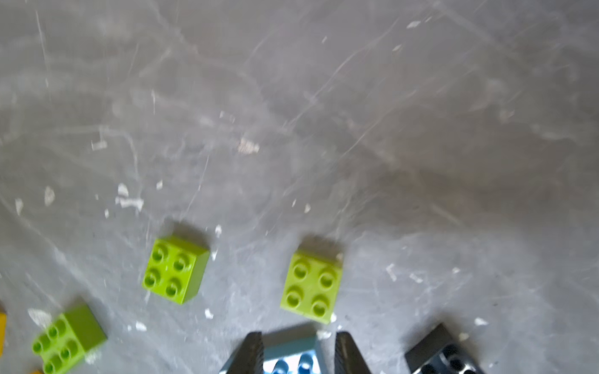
How far away from the viewer does pixel (570,275) sit?
Around 0.175 m
What's the range from the camera to pixel (243,33)?
Around 0.211 m
For this image, determine the depth of pixel (270,331).
Around 0.198 m
In terms of distance from the camera, does pixel (497,134) exceed pixel (121,37)?
Nope
Looking at this photo, what's the depth of pixel (297,79)?
Around 0.203 m
What distance separates pixel (405,347) from the camera?
Around 0.186 m
